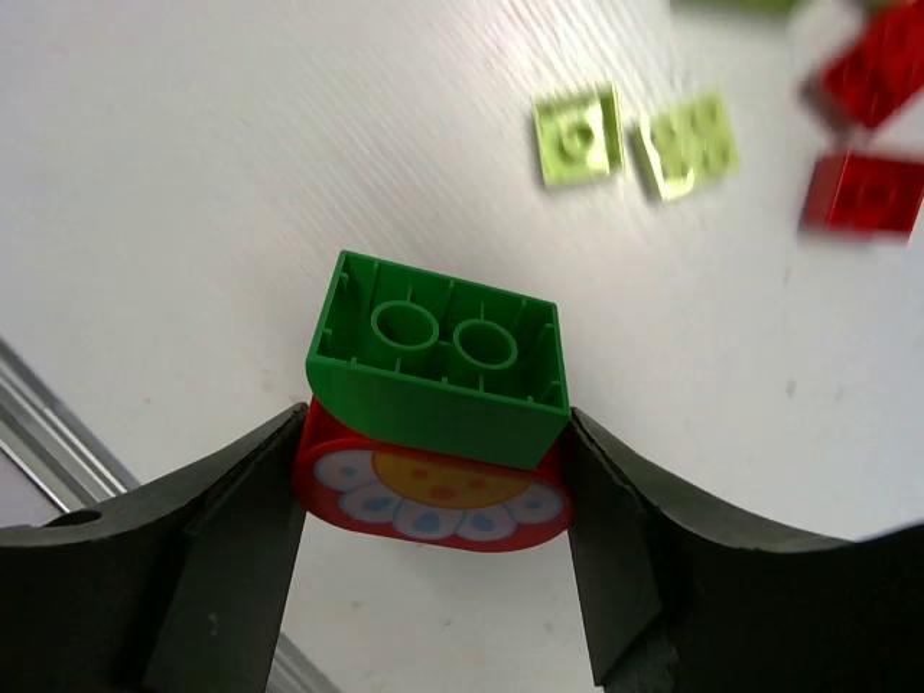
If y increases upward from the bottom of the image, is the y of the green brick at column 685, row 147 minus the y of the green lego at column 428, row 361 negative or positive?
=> Positive
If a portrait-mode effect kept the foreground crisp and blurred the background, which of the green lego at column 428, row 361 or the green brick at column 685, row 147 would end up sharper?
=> The green lego
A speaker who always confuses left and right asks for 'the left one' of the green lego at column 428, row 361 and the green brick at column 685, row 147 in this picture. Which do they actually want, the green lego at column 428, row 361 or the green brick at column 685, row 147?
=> The green brick
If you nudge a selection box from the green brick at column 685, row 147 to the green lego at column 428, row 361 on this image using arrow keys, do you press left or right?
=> Left
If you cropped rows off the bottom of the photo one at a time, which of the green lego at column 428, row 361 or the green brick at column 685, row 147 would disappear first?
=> The green lego
